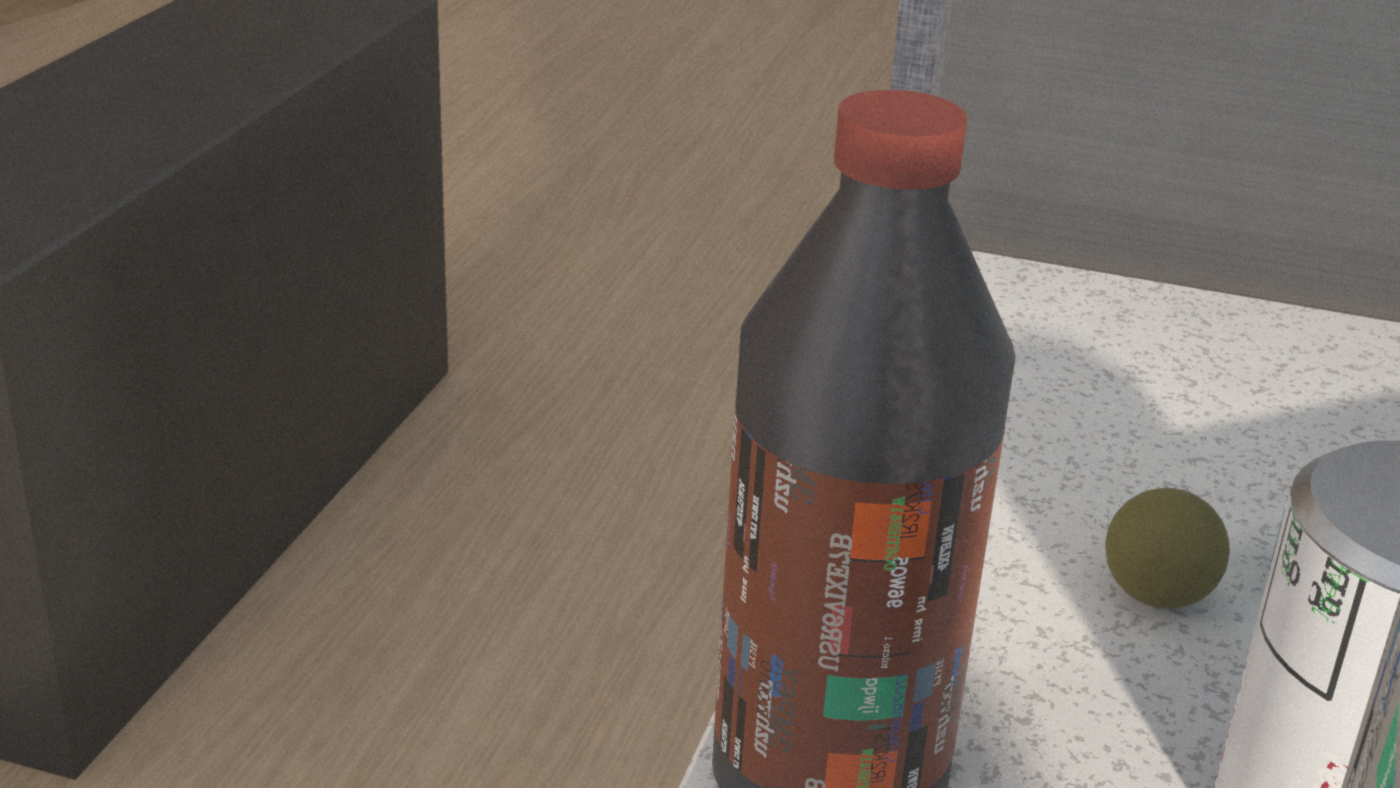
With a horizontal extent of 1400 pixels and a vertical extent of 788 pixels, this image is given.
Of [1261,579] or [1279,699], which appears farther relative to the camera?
[1261,579]

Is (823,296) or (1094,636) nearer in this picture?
(823,296)

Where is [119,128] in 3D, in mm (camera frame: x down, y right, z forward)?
(-238, -520, 1558)

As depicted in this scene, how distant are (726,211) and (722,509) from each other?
0.816m

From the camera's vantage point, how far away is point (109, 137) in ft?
5.050

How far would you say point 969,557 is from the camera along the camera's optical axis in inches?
17.38

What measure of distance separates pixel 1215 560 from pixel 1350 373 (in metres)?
0.211

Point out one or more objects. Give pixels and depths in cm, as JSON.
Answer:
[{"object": "bottle", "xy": [862, 474], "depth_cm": 41.5}]

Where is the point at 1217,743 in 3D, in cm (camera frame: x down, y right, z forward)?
(10.5, 15.5, 52.1)

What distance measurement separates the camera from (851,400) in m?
0.407

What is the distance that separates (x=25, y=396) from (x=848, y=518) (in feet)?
3.545

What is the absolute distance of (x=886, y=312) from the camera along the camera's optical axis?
0.405 m

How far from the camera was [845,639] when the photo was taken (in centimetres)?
43.9

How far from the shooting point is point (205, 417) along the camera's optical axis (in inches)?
63.68

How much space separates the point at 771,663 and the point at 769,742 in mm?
26

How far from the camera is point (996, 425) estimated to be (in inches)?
16.77

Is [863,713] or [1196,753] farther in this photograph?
[1196,753]

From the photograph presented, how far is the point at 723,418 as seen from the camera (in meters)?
2.114
